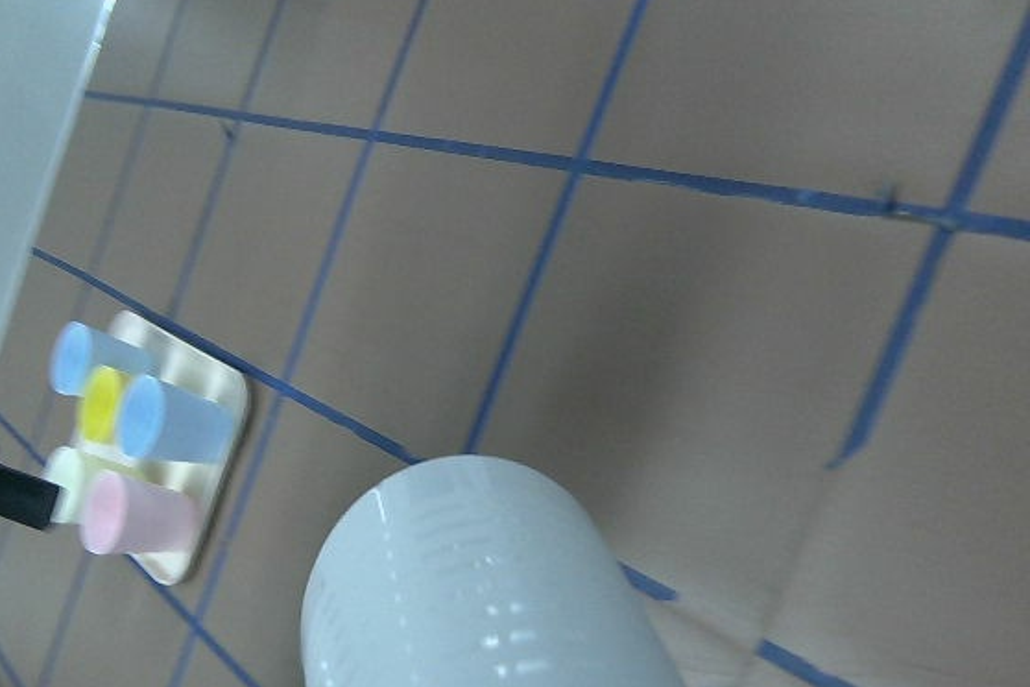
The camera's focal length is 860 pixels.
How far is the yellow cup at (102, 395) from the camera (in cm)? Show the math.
True size ≈ 7.4 cm
Endpoints: (90, 440), (110, 367)
Apparent size = sqrt((110 - 90)^2 + (440 - 367)^2) = 76 px
Depth = focal length * true size / apparent size = 860 * 7.4 / 76 = 83.7 cm
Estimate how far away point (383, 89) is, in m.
0.770
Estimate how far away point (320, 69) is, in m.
0.842
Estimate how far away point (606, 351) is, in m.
0.554
